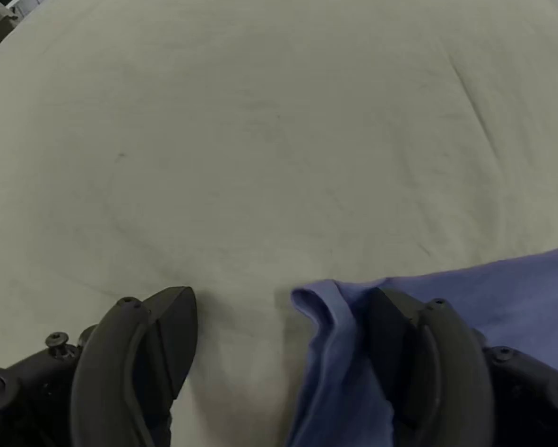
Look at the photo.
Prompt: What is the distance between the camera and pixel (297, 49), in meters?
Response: 0.156 m

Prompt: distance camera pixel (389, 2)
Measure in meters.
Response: 0.180 m

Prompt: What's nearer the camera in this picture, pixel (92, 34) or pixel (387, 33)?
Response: pixel (387, 33)

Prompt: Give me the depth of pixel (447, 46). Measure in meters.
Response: 0.153 m

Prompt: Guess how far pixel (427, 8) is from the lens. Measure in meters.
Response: 0.177 m

